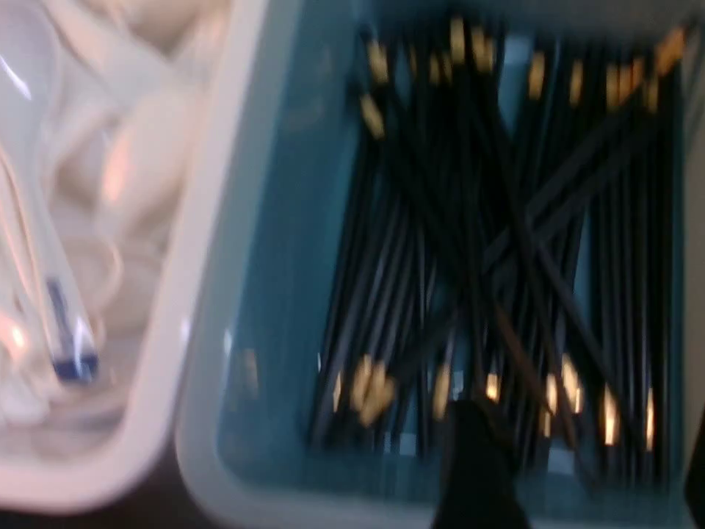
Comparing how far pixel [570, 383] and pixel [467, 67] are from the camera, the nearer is pixel [570, 383].
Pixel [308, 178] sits 311 mm from the camera.
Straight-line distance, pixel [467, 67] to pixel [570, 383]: 160 mm.
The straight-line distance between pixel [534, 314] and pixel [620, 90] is 121 mm.
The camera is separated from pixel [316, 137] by 319 mm.
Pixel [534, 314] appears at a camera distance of 296 mm.
